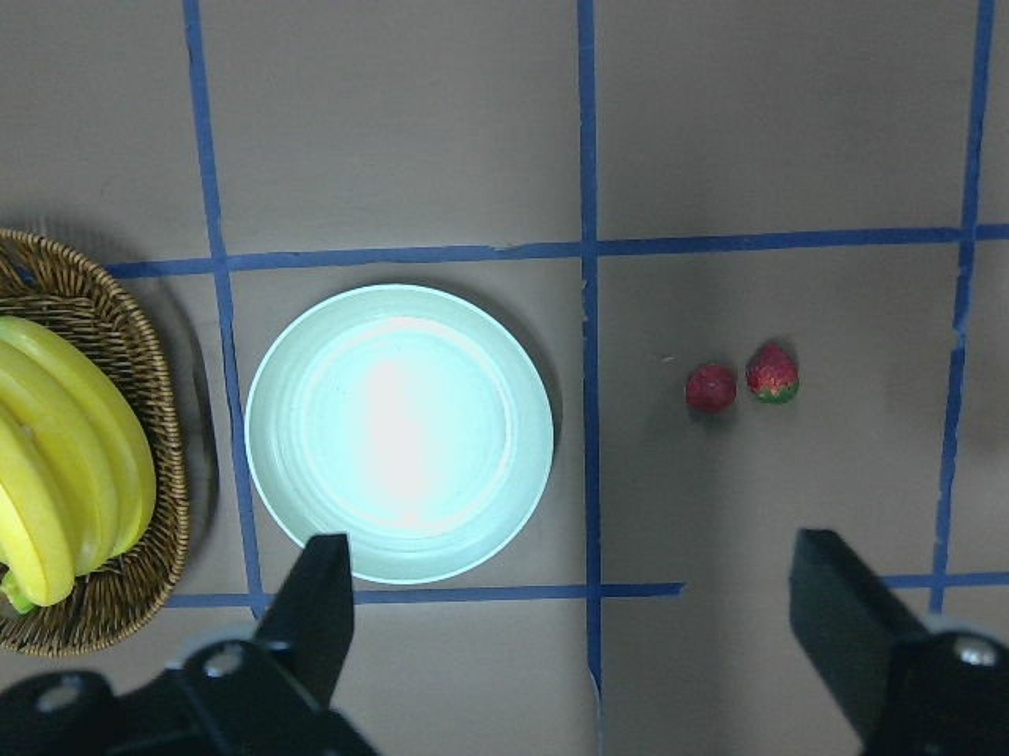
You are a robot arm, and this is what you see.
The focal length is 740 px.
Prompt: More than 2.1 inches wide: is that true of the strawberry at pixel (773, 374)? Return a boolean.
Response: False

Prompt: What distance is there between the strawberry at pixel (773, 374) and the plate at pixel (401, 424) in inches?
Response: Looks like 9.4 inches.

